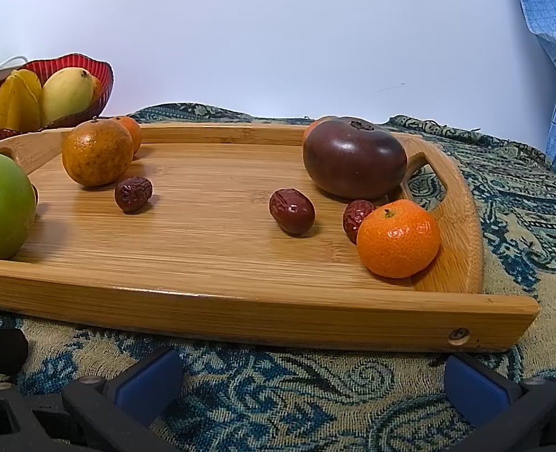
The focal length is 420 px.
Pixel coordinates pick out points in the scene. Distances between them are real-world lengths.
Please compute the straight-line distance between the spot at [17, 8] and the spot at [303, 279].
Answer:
~89.8 cm
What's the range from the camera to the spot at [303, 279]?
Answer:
~18.3 cm
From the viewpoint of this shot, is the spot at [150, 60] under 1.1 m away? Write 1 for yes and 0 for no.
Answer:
1
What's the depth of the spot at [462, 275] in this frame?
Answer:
~15.3 cm
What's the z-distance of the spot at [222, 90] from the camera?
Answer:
~71.3 cm
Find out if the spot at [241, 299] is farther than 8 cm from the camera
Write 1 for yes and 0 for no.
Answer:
1
